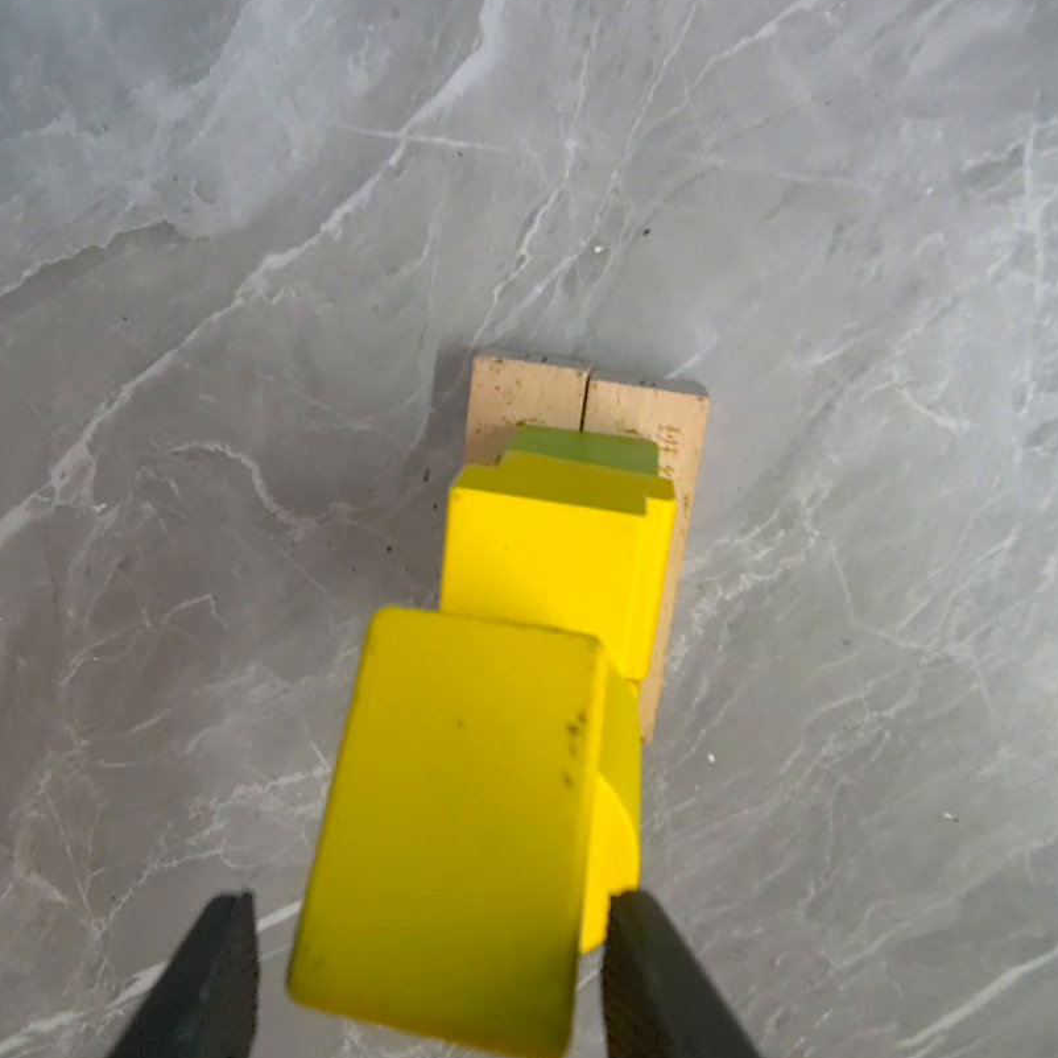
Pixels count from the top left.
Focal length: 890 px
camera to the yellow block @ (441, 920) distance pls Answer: approximately 8.7 cm
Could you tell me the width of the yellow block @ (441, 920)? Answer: approximately 2.7 cm
